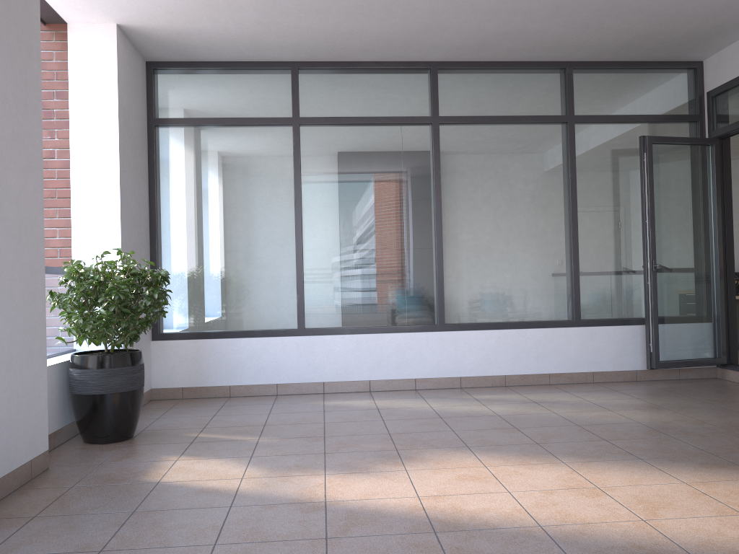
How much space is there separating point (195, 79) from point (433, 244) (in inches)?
99.4

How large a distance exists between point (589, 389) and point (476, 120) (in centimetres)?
252

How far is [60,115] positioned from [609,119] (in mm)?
4573

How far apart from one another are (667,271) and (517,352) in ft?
4.81

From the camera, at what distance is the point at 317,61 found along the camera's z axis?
5.61 meters

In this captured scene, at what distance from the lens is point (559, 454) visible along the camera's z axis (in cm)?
339

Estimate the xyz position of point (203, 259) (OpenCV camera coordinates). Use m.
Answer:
(-1.44, -0.15, 5.53)

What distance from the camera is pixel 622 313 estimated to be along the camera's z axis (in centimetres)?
580

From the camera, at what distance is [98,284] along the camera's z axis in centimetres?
385

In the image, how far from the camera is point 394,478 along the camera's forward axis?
9.96 ft

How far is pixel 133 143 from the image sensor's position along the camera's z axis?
508 centimetres

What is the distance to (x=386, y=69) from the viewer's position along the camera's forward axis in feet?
18.6

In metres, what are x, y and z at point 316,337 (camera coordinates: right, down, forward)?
(-0.46, 0.52, 5.53)

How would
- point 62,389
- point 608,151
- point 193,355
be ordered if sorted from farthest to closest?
1. point 608,151
2. point 193,355
3. point 62,389

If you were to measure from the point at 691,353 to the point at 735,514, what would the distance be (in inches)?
136

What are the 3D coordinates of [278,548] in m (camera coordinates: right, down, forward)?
(-0.32, 0.96, 2.25)

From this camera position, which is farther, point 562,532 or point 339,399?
point 339,399

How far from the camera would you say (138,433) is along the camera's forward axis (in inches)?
164

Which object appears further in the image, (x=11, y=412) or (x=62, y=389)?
(x=62, y=389)

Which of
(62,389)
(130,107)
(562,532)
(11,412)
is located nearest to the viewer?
(562,532)

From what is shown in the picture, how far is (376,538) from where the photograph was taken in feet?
7.61

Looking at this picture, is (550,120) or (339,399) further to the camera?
(550,120)

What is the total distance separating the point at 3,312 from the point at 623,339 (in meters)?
4.86
